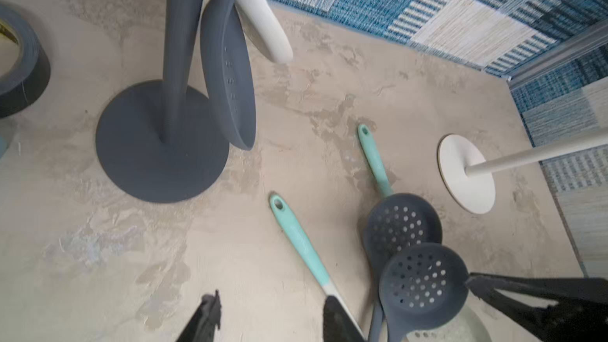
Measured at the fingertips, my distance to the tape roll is 11.3 inches.
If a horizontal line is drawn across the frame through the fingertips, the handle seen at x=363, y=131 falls above it.
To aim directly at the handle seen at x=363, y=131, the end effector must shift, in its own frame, down.
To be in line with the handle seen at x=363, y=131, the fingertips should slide 5.7 inches right.
